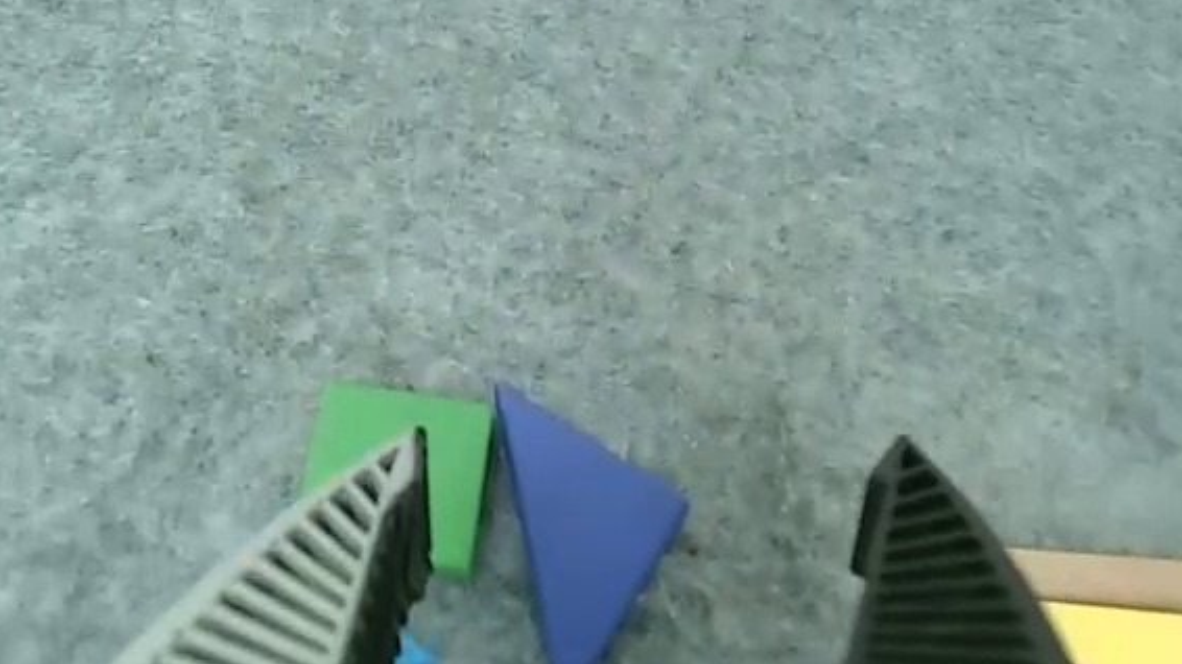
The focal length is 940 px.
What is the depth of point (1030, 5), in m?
0.326
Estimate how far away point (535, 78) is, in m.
0.264
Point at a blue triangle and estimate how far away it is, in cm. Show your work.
Pixel: (602, 520)
Edges: (527, 550), (684, 517)
Apparent size = √((684 - 527)² + (550 - 517)²) = 160 px
True size ≈ 3.3 cm
Distance from the camera = focal length × true size / apparent size = 940 × 3.3 / 160 = 19.4 cm
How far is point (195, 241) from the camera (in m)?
0.216
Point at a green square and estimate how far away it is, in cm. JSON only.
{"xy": [360, 418], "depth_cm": 19.0}
